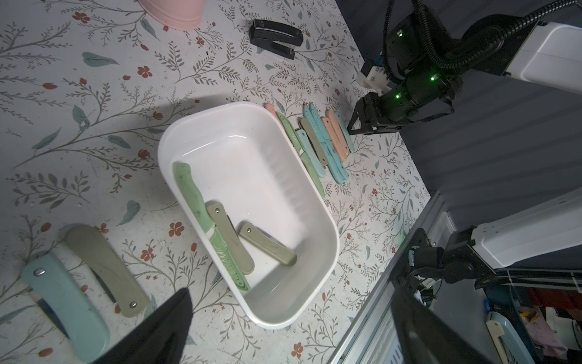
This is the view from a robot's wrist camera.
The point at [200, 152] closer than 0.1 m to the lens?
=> no
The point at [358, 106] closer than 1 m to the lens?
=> yes
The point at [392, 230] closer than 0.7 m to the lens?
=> yes
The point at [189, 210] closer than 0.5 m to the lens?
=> yes
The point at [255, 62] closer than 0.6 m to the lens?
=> yes
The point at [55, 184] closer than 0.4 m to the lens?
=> yes
